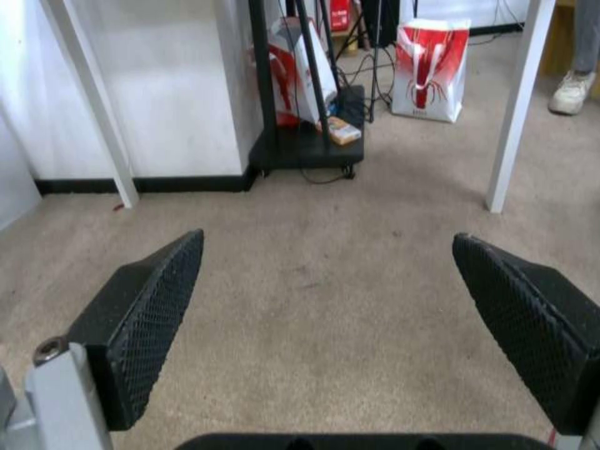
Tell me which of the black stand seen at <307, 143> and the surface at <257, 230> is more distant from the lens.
The black stand seen at <307, 143>.
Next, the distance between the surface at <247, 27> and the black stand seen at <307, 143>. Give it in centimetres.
About 37.3 centimetres.
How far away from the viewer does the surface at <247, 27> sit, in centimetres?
About 107.2 centimetres.
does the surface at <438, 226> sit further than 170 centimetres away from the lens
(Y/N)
N.
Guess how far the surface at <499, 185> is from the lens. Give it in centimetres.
About 82.2 centimetres.
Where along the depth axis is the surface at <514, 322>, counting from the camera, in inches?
About 3.4 inches.
